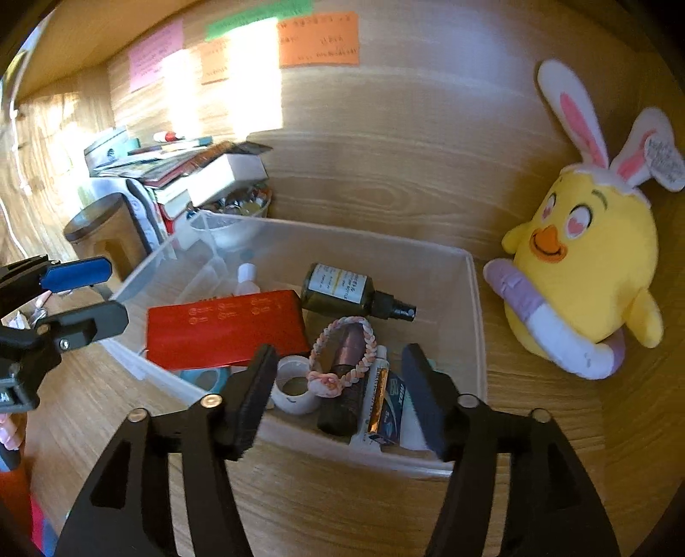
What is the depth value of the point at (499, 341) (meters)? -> 0.212 m.
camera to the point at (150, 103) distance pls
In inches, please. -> 10.4 in.
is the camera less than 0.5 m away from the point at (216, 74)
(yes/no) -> Yes.
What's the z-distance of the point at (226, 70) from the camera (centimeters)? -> 22.3 cm.
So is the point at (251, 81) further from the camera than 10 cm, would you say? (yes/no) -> Yes.
